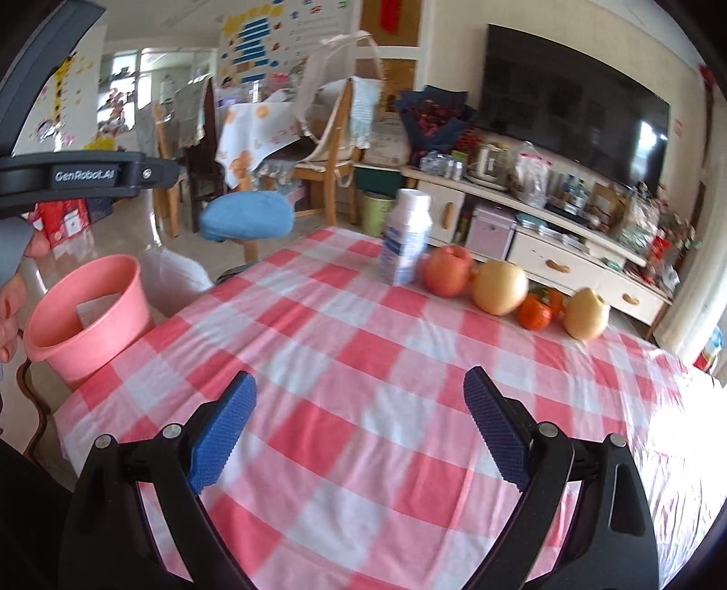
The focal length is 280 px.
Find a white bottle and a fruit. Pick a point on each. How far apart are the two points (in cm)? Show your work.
White bottle: pixel (410, 222), depth ≈ 34.8 cm
Fruit: pixel (448, 269), depth ≈ 36.3 cm
Gap in the image plane ≈ 8.1 cm
Depth gap = 36.3 - 34.8 = 1.5 cm
Total distance = √(gap in the image plane² + depth gap²) = √(8.1² + 1.5²) = 8.2 cm
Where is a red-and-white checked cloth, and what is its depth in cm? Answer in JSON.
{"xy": [359, 478], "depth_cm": 18.1}
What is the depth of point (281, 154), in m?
1.338
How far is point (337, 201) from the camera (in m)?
1.844
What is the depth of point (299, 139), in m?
1.217
